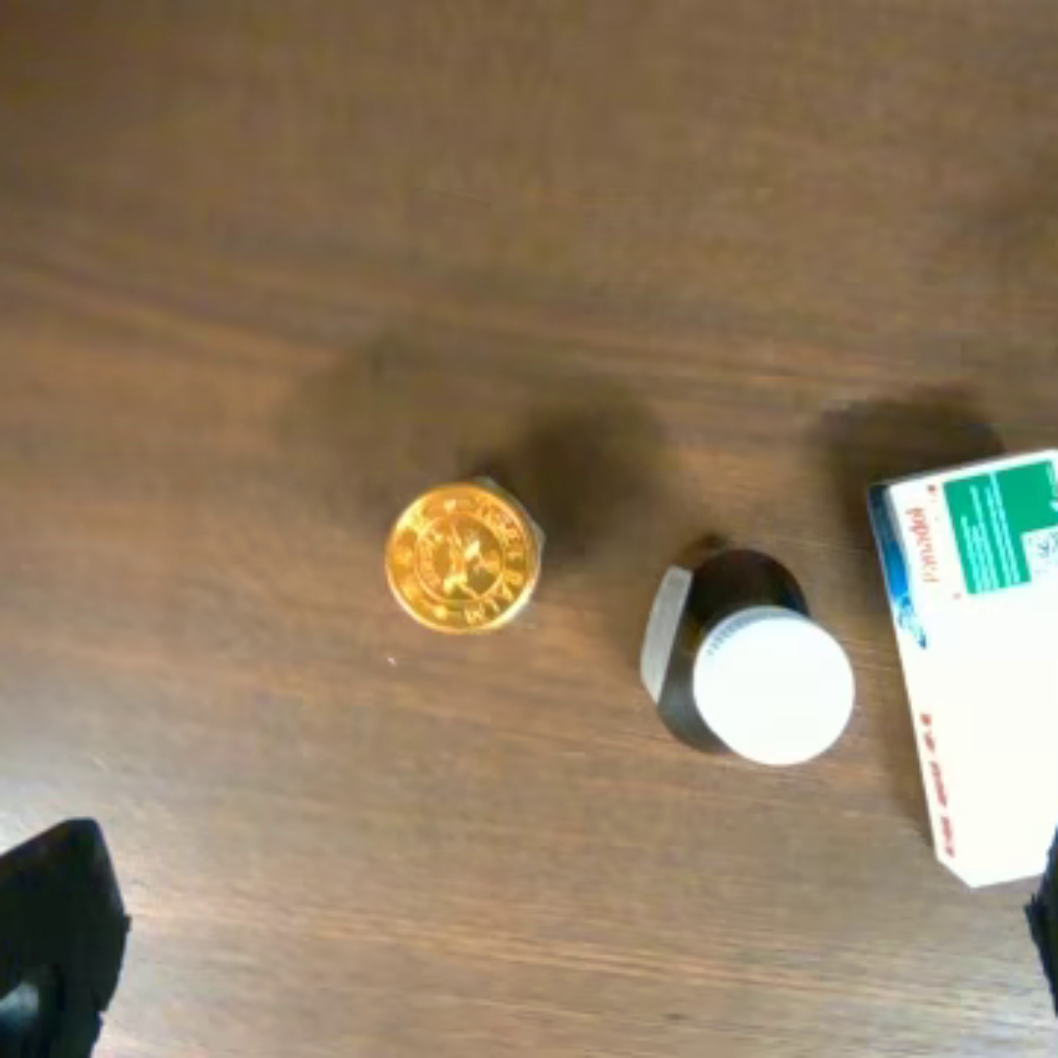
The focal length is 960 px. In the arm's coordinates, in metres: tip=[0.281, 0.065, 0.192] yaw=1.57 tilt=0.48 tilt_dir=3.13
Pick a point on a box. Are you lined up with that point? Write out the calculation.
Box: pixel (974, 524)
Going straight down, the gripper lands at: (583, 655)
Offset right in the image ≈ 0.112 m
Offset up in the image ≈ 0.041 m
Image right, in the arm's axes = (cos(yaw), sin(yaw)) = (cos(1.57), sin(1.57)) = (0.001, 1.000)
Image up, in the arm's axes = (-sin(yaw), cos(yaw)) = (-1.000, 0.001)
Move = offset right × image right + offset up × image up = 0.112 × (0.001, 1.000) + 0.041 × (-1.000, 0.001) = (-0.041, 0.112) m
Goal = tip + move = (0.281, 0.065) + (-0.041, 0.112) = (0.240, 0.177) m
Distance to move = √((-0.041)² + 0.112²) = 0.119 m
Lined up (within 0.02 m)? 0.119 ≥ 0.02, so no
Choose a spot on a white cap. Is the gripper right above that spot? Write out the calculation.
White cap: pixel (771, 686)
Going straight down, the gripper lands at: (583, 655)
Offset right in the image ≈ 0.037 m
Offset up in the image ≈ 0.006 m (measured parallel to the ground, though from here the point appears below the landing spot)
Image right, in the arm's axes = (cos(yaw), sin(yaw)) = (cos(1.57), sin(1.57)) = (0.001, 1.000)
Image up, in the arm's axes = (-sin(yaw), cos(yaw)) = (-1.000, 0.001)
Move = offset right × image right + offset up × image up = 0.037 × (0.001, 1.000) + 0.006 × (-1.000, 0.001) = (-0.006, 0.037) m
Goal = tip + move = (0.281, 0.065) + (-0.006, 0.037) = (0.275, 0.102) m
Distance to move = √((-0.006)² + 0.037²) = 0.037 m
Lined up (within 0.02 m)? 0.037 ≥ 0.02, so no
